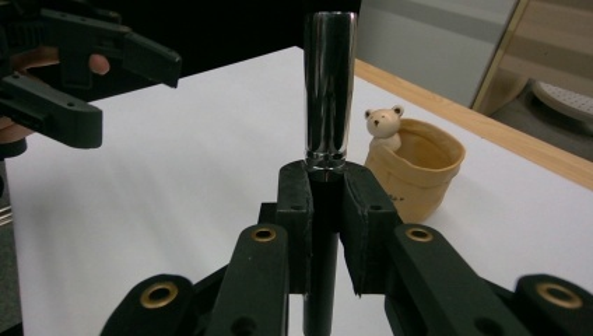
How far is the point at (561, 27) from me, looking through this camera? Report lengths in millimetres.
1093
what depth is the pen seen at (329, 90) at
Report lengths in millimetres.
87
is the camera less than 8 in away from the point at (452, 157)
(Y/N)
N
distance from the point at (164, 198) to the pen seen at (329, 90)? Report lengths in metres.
0.275
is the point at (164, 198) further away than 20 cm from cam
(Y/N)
Y
